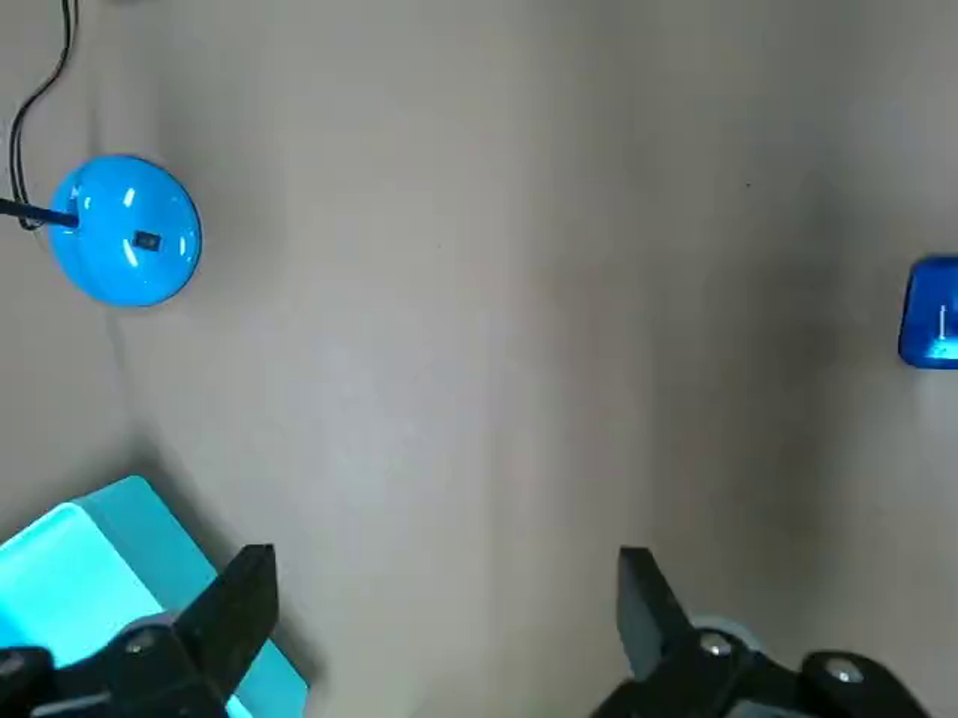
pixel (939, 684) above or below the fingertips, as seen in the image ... below
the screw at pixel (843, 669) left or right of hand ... right
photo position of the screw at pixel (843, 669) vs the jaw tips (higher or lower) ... lower
